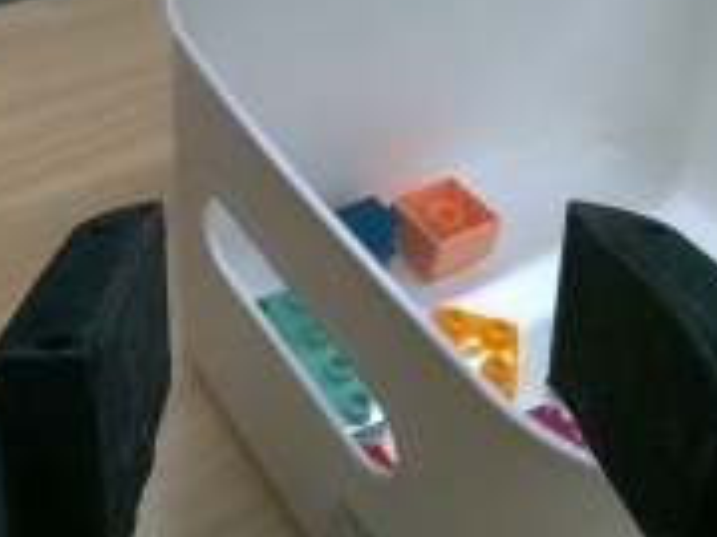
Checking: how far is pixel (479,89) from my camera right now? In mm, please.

346

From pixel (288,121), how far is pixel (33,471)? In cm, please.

22.4

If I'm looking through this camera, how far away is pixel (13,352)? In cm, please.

6.8

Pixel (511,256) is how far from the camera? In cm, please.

36.6

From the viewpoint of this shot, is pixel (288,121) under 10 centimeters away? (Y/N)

N.

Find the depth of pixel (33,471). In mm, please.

71

